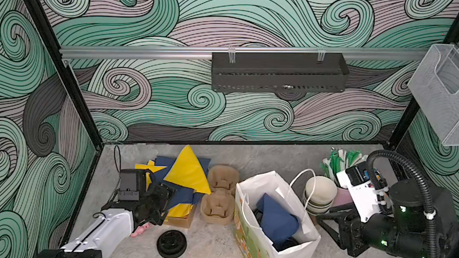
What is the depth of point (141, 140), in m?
1.294
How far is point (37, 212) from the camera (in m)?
0.896
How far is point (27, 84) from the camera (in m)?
0.856
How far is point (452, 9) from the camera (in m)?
0.881
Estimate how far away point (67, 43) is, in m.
0.958
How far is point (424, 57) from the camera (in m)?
0.933
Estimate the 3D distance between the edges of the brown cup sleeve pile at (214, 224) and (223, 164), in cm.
22.7
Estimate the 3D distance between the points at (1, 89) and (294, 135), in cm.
95.4
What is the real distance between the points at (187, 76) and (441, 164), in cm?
88.7
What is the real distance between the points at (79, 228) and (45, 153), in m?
0.255
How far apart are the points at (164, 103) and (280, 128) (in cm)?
45.9
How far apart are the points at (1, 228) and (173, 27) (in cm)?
70.7
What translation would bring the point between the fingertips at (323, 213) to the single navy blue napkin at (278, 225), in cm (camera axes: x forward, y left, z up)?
16.9, 6.2, -5.3
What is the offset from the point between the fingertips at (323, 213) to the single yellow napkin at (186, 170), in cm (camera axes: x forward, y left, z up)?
45.4, 33.5, 8.1
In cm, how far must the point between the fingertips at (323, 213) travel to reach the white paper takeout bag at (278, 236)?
18.5
